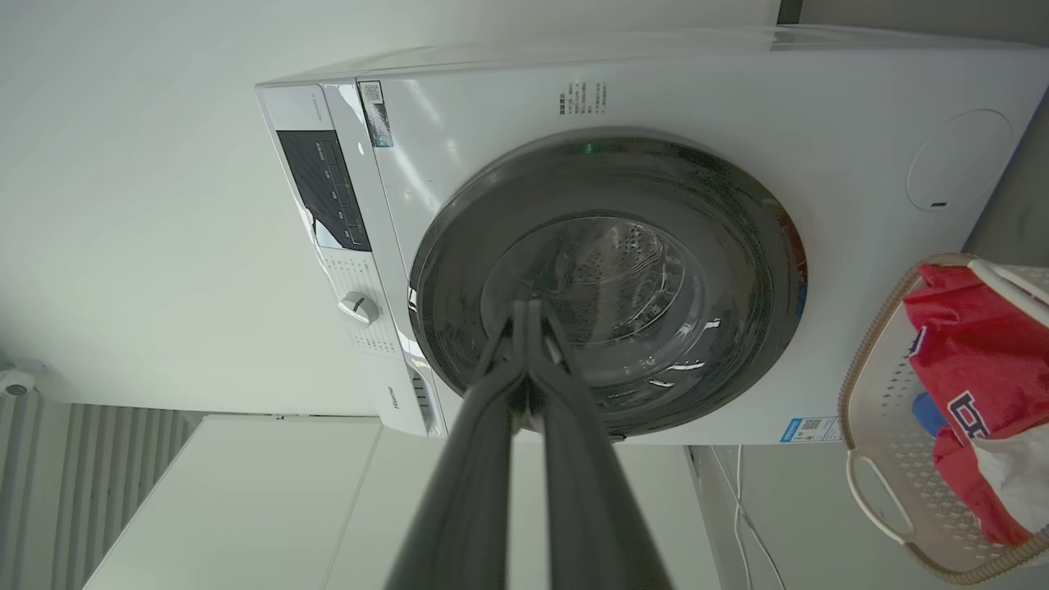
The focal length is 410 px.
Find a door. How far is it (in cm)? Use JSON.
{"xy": [606, 286], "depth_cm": 57.8}
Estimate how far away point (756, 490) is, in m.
1.095
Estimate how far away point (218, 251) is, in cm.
122.6
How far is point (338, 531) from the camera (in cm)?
126.0
